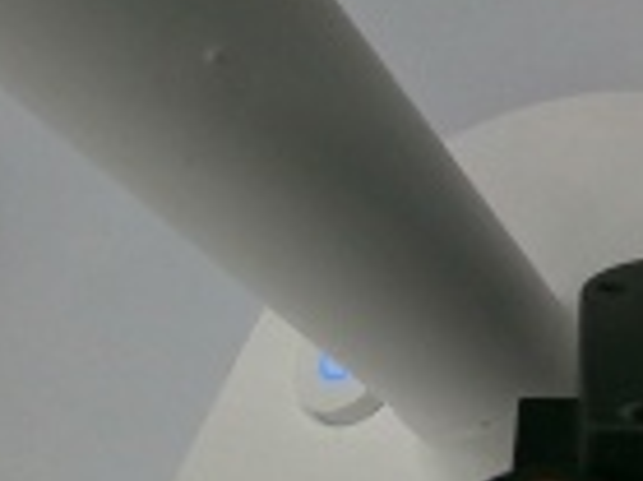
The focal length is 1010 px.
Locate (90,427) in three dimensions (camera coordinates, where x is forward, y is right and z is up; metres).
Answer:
(0.210, -0.043, -0.037)

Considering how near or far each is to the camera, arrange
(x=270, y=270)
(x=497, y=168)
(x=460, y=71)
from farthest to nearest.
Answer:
(x=460, y=71) > (x=497, y=168) > (x=270, y=270)

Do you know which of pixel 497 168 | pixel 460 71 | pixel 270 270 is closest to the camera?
pixel 270 270

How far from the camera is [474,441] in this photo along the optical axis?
0.10 metres

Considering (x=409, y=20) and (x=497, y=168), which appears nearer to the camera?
(x=497, y=168)

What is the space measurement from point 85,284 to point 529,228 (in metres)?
0.13

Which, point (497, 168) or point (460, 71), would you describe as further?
point (460, 71)

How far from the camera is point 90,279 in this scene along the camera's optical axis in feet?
0.77

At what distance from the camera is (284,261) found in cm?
8.4

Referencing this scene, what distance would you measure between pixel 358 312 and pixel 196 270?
0.13 metres

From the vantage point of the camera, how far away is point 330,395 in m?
0.14

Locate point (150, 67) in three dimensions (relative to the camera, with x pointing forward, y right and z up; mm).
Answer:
(68, -10, 11)

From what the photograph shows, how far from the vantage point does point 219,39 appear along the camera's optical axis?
6.9cm

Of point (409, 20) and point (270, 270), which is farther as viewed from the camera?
point (409, 20)

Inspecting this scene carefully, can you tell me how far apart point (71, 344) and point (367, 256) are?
0.505 feet

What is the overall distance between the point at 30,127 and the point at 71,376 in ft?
0.29

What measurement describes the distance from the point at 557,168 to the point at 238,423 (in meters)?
0.06

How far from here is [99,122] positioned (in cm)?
7.2

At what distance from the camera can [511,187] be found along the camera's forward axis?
141mm

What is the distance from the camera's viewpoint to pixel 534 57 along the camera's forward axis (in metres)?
0.19

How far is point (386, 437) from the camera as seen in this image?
130 millimetres

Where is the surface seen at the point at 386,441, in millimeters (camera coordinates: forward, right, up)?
(130, 9, -26)
